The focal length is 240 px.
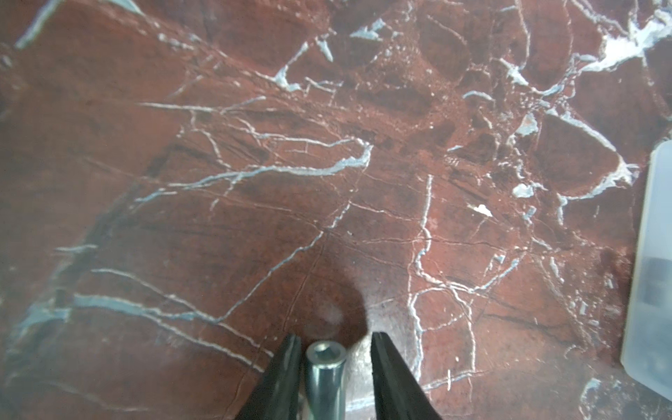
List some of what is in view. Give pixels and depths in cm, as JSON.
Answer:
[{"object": "silver socket", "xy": [324, 366], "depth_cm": 8.7}]

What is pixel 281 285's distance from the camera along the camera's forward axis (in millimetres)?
97

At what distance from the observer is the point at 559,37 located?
4.94 inches

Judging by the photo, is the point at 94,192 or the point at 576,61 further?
the point at 576,61

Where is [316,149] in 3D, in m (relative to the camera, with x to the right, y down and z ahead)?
(-0.008, -0.023, 0.099)

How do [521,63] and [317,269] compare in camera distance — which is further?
[521,63]

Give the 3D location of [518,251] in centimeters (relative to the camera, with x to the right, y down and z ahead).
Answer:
(9.5, 2.1, 12.2)

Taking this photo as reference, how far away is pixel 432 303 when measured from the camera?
0.11 meters

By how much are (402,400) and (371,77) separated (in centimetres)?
10.9

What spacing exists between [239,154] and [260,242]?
0.03m

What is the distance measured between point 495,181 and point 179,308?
150mm

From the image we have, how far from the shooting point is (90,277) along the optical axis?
0.271 ft

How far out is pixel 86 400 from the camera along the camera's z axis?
0.272ft

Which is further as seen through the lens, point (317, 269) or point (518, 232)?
point (518, 232)

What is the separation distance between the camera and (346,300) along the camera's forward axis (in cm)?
10.3

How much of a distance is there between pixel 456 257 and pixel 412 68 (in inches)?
3.38

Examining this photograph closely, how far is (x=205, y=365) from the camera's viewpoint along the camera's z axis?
0.09 m

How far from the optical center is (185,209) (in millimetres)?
89
